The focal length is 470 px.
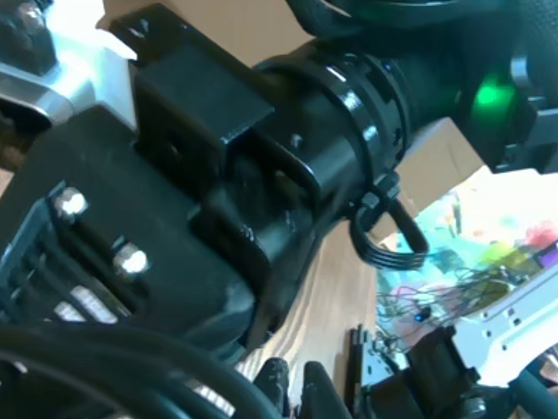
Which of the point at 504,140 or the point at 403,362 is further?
the point at 403,362

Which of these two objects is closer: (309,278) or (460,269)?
(309,278)

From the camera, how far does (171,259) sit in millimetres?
99

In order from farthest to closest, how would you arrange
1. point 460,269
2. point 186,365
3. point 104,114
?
point 460,269 → point 104,114 → point 186,365

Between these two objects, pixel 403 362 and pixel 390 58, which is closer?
pixel 390 58

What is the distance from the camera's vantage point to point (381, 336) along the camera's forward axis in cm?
69.4

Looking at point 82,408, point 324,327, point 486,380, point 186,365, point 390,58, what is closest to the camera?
point 186,365

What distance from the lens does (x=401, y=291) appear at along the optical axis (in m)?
2.52

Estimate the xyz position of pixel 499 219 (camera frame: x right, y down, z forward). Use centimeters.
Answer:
(109.9, 5.0, 227.2)

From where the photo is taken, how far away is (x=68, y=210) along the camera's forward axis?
10.7 cm

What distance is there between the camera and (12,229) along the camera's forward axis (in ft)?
0.34

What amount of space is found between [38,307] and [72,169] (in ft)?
0.11

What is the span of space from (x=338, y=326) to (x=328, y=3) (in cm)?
54.1

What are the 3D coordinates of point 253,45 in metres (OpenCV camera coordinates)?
(-0.047, -0.309, 0.888)

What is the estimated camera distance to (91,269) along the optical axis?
10.5 centimetres

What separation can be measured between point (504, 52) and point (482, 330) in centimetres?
34.6

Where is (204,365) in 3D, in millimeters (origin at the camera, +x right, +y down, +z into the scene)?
(-10, 22, 66)

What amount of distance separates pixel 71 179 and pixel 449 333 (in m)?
0.43

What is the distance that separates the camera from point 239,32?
0.89 metres

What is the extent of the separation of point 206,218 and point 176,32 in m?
0.05

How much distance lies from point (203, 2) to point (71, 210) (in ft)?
2.88

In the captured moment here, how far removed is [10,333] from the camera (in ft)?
0.22

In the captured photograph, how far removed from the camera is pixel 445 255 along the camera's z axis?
2408mm
